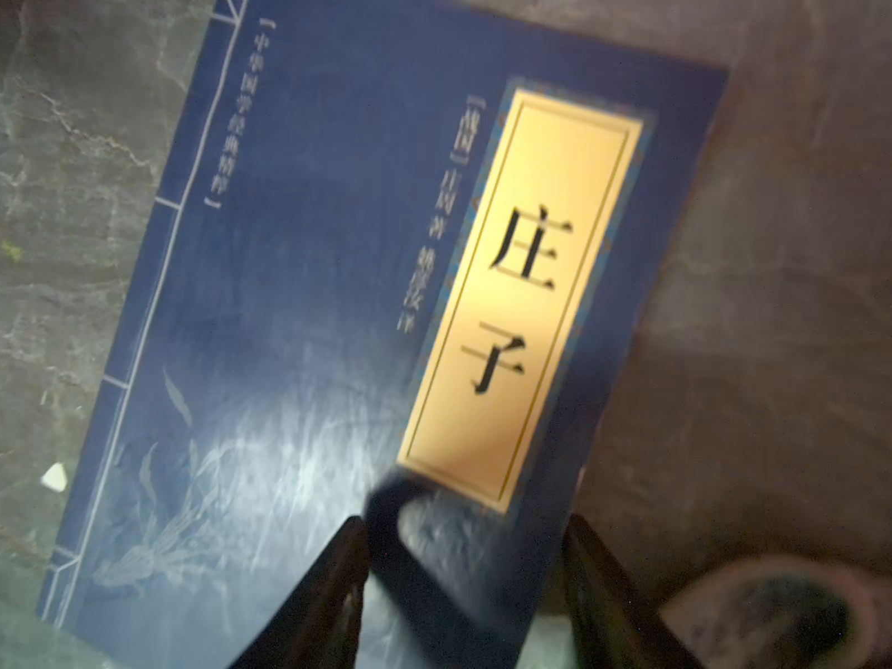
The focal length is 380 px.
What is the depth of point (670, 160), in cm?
8.7
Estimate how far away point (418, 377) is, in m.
0.10
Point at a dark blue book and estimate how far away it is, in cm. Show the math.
Position in the image: (427, 177)
Edge pixels: (133, 277), (598, 420)
Apparent size = √((598 − 133)² + (420 − 277)²) = 486 px
Physical size ≈ 13.2 cm
Distance from the camera = focal length × physical size ÷ apparent size = 380 × 13.2 ÷ 486 = 10.3 cm
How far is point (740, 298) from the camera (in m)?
0.10
